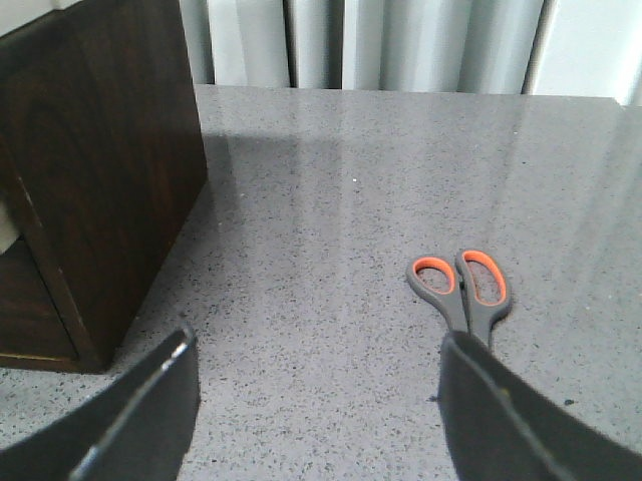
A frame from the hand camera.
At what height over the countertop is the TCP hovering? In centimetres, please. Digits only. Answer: 18.0
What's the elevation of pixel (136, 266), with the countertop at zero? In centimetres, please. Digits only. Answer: 3.5
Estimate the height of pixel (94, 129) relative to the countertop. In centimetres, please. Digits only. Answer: 14.5
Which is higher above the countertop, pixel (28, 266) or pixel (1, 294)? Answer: pixel (28, 266)
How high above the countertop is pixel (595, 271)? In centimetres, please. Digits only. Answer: 0.0
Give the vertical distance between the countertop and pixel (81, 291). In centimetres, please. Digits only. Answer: 7.0
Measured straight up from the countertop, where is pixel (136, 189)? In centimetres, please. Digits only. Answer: 8.5
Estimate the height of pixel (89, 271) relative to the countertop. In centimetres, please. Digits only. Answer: 7.5
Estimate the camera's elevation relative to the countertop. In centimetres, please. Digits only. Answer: 27.7
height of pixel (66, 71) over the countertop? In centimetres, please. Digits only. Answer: 18.2
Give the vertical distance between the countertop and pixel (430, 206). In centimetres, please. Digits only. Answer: 0.0
